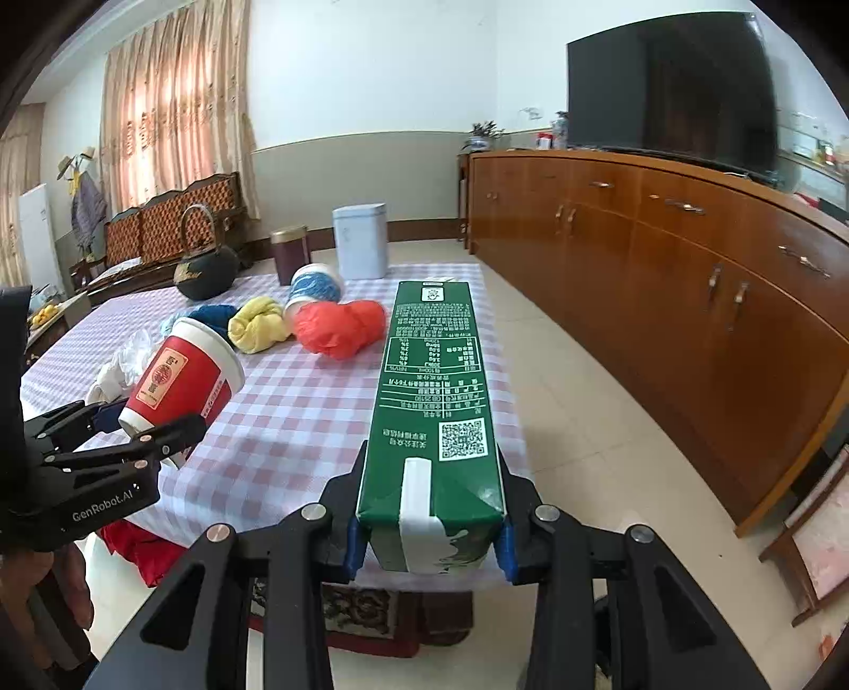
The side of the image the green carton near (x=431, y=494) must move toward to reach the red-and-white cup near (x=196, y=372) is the left.
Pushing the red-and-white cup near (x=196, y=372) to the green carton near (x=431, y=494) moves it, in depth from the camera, closer
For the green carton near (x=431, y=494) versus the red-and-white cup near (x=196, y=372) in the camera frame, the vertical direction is down.
